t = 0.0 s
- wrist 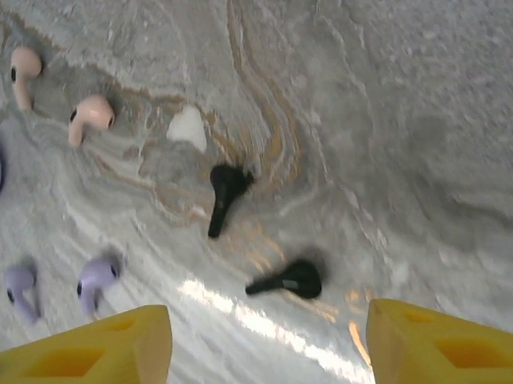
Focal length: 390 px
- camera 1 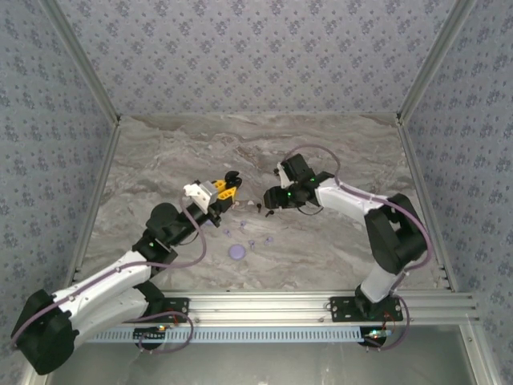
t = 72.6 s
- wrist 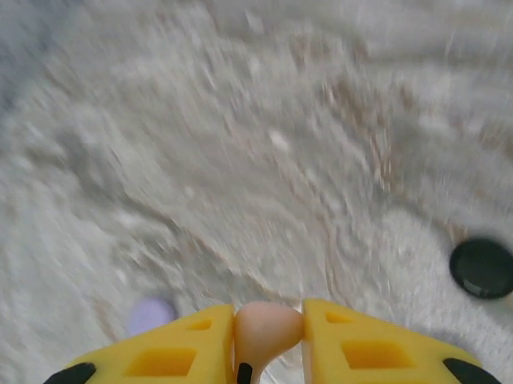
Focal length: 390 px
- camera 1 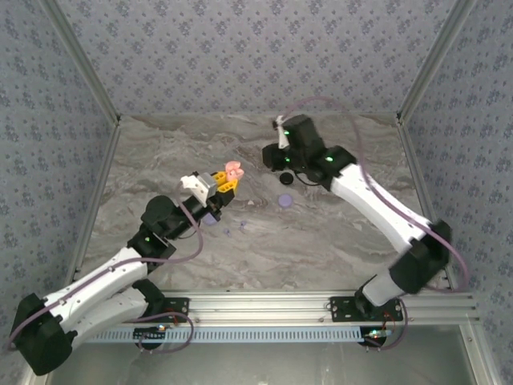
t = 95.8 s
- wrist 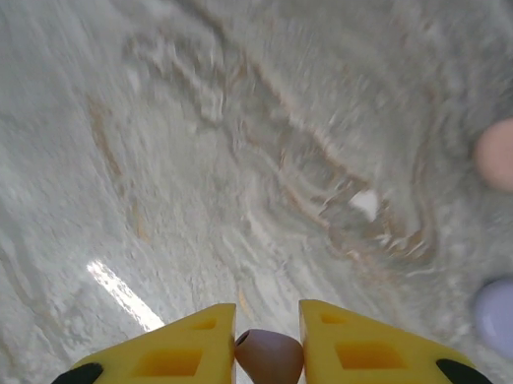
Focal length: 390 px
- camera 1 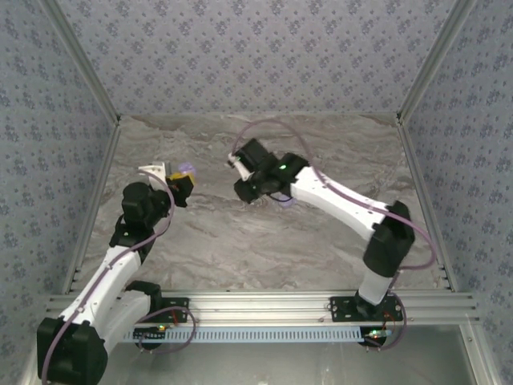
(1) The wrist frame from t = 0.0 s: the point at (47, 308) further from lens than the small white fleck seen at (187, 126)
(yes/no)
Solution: Yes.
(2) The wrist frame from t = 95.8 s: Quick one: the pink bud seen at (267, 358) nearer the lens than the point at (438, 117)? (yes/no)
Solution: Yes.
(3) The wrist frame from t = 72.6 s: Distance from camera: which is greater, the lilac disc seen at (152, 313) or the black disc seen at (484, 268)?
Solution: Comparing how far the lilac disc seen at (152, 313) and the black disc seen at (484, 268) are from the camera, the farther is the lilac disc.
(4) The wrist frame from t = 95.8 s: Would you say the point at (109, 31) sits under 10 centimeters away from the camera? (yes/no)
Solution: No.
